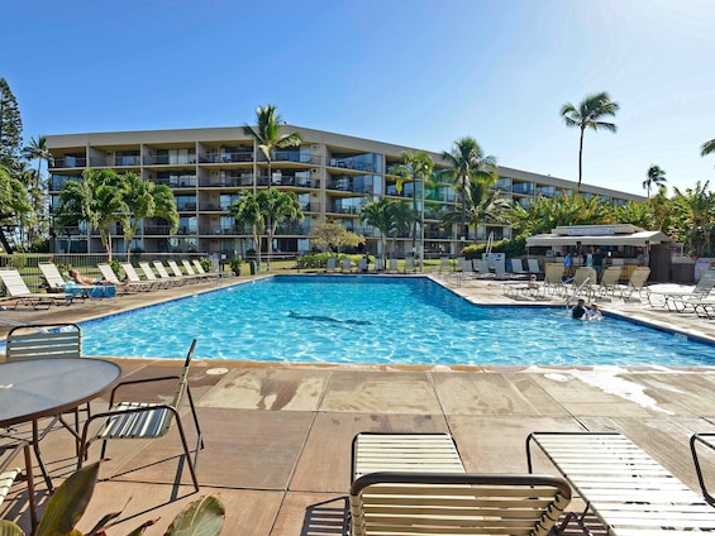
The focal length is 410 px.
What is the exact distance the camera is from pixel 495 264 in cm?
2220

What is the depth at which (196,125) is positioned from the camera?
3714 centimetres

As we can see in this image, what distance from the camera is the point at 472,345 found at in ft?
28.8

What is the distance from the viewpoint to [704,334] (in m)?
7.61

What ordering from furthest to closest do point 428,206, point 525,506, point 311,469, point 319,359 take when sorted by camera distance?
1. point 428,206
2. point 319,359
3. point 311,469
4. point 525,506

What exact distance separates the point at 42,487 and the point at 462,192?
3316 cm

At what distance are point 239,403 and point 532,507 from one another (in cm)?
331

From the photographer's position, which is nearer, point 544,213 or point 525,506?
point 525,506

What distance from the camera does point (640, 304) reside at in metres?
12.0

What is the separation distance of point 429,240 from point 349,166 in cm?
1131

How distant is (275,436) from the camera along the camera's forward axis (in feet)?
11.1

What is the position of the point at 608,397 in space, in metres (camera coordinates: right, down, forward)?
(2.67, 1.38, 4.33)

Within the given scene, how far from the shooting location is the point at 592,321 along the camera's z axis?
10212mm

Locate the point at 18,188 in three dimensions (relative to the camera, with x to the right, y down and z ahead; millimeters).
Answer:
(-13235, -3095, 16102)

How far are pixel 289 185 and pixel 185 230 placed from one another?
1045cm

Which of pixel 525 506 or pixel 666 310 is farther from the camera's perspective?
pixel 666 310

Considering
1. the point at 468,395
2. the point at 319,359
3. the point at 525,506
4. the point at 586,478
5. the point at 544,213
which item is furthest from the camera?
the point at 544,213

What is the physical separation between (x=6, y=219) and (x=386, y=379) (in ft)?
118

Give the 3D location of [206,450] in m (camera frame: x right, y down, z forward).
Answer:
(-1.16, 1.40, 3.16)

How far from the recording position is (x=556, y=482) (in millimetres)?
1290

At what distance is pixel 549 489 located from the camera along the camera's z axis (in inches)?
52.9

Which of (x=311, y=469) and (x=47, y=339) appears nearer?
(x=311, y=469)

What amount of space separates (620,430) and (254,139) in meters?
34.4
